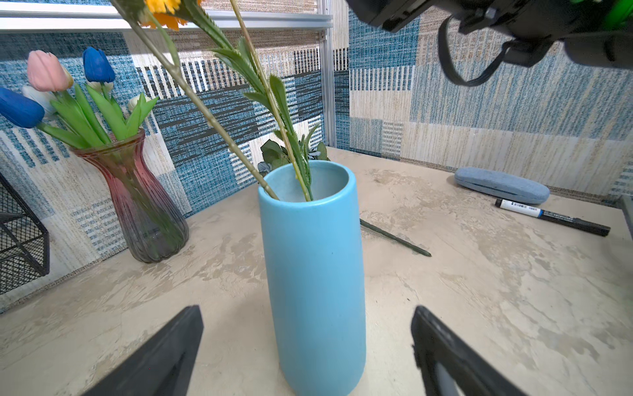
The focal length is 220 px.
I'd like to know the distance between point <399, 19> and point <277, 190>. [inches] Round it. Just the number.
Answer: 6
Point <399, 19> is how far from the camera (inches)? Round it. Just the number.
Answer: 7
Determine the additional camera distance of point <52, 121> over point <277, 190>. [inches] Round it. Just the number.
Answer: 5
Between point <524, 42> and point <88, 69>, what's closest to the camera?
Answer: point <524, 42>
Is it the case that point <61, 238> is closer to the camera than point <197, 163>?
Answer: yep
